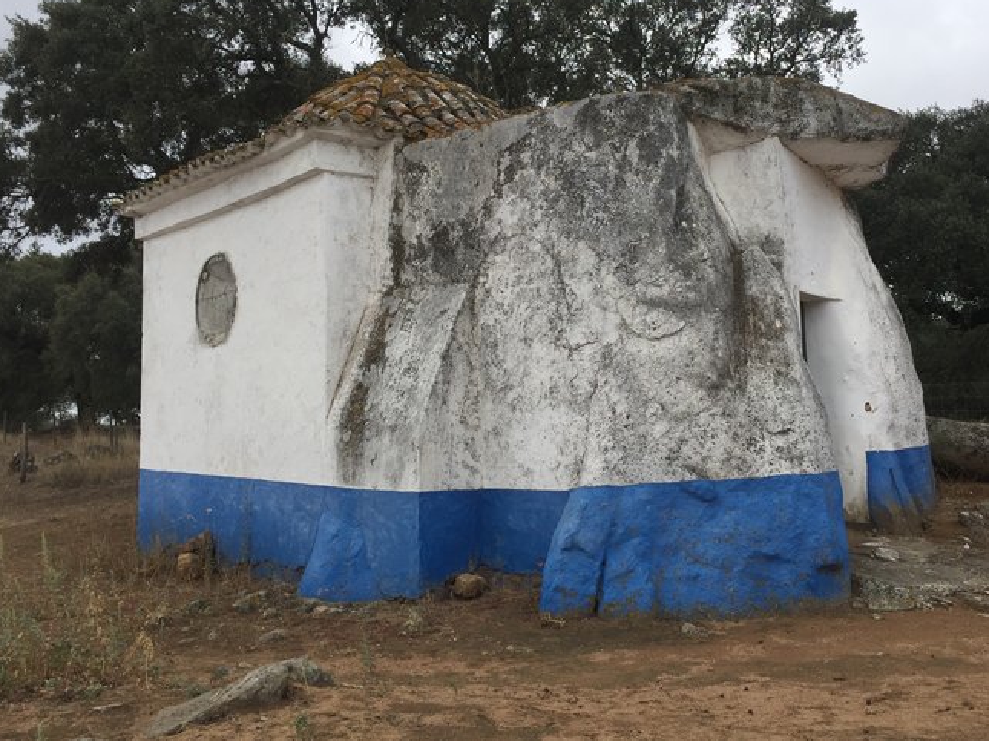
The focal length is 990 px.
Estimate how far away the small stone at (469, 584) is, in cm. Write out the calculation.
Endpoints: (450, 586), (488, 586)
Actual span: about 26.3 cm
Apparent span = 488 - 450 = 38 px
Distance from the camera = focal length * actual span / apparent span = 990 * 26.3 / 38 = 685.2 cm
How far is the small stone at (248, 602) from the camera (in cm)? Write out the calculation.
Endpoints: (232, 607), (268, 594)
Actual span: about 29.0 cm
Apparent span = sqrt((268 - 232)^2 + (607 - 594)^2) = 38 px
Distance from the camera = focal length * actual span / apparent span = 990 * 29.0 / 38 = 755.5 cm
